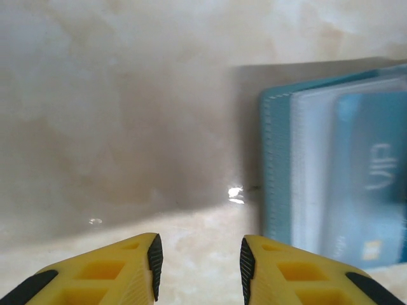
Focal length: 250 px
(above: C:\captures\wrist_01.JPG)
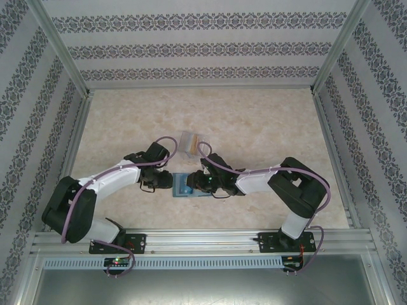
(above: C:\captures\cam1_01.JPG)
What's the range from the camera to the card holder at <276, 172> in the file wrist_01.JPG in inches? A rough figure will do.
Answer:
4 inches.
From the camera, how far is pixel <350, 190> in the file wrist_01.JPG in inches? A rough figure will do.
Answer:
4 inches.
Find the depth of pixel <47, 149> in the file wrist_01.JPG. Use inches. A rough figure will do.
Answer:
4 inches.
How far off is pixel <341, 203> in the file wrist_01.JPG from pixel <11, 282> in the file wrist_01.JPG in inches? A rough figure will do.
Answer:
6 inches.
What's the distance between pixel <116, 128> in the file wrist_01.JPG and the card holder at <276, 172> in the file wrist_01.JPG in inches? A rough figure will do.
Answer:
3 inches.
